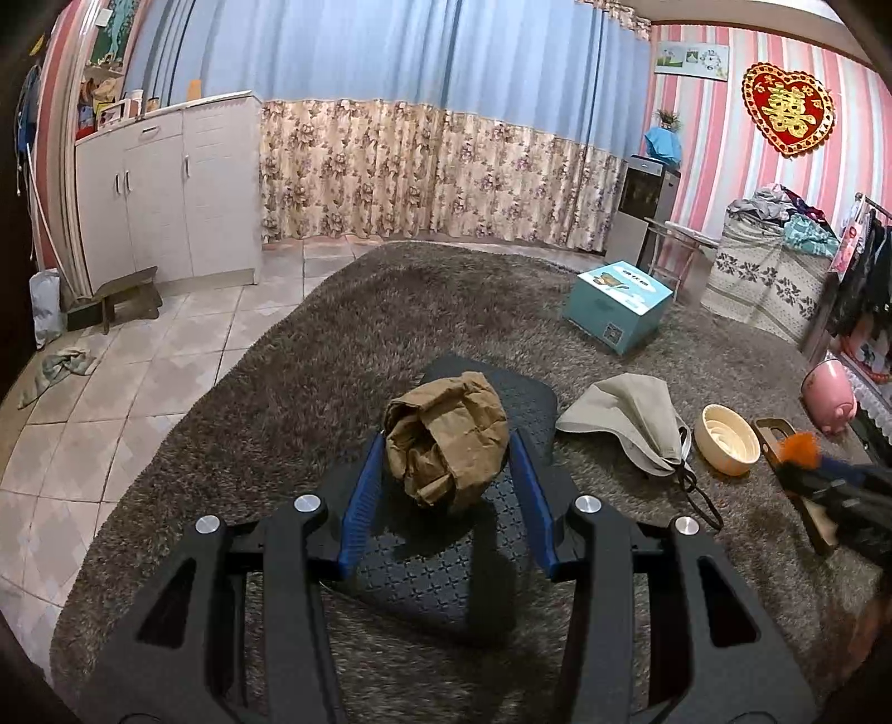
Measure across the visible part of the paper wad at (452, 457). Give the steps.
Actual span: about 4.6 cm
Opposite edges: (431, 381), (466, 508)
Span in pixels = sqrt((466 - 431)^2 + (508 - 381)^2) = 132 px
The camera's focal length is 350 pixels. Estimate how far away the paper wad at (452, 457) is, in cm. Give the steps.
Depth = focal length * actual span / span in pixels = 350 * 4.6 / 132 = 12.2 cm
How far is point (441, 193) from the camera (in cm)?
223.2
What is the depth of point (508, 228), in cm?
255.9
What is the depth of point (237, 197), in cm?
128.2
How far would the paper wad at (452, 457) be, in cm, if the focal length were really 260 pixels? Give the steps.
Depth = focal length * actual span / span in pixels = 260 * 4.6 / 132 = 9.1 cm
